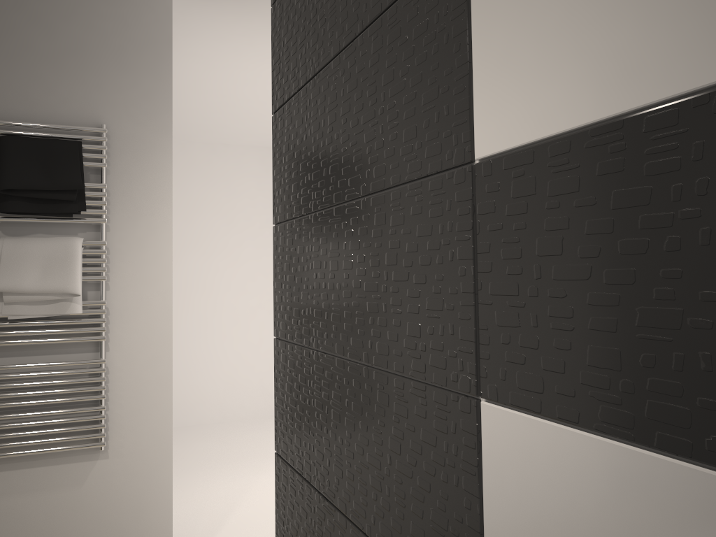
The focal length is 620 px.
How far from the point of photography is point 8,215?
92.8 inches

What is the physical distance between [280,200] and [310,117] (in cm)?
27

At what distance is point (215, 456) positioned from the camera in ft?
14.8

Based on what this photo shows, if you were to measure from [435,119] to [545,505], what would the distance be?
1.57 ft

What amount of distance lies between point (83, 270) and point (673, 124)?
2338 mm

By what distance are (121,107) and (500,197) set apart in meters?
2.23

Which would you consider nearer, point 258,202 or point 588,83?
point 588,83

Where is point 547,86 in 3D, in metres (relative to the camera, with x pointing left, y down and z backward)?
(-0.19, -0.16, -0.62)

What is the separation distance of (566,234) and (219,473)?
3.99 meters

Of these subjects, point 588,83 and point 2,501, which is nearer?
point 588,83

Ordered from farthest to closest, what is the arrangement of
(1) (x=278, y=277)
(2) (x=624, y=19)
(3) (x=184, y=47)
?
(3) (x=184, y=47) → (1) (x=278, y=277) → (2) (x=624, y=19)

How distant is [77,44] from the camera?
2485 mm

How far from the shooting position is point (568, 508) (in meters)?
0.59

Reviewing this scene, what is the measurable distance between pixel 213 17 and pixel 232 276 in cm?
307

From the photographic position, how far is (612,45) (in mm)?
544

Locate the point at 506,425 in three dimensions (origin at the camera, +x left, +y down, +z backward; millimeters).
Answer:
(-163, 194, -678)

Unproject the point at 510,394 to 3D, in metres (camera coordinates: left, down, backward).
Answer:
(-0.17, 0.16, -0.67)

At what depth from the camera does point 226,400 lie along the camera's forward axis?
18.4 feet

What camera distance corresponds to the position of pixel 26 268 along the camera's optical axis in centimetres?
229

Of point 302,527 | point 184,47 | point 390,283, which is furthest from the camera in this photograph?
point 184,47

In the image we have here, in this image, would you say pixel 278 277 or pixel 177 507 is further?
pixel 177 507

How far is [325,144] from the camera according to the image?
1211 millimetres

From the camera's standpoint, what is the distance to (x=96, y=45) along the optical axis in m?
2.51
